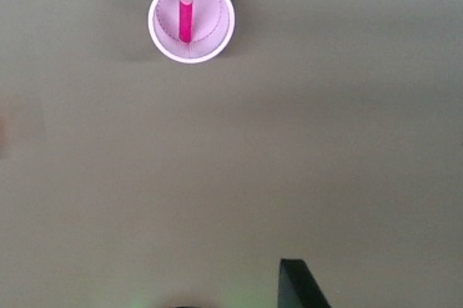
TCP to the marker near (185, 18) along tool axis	0.395 meters
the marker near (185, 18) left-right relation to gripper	right
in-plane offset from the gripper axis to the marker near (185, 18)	right by 0.030 meters / up by 0.128 meters
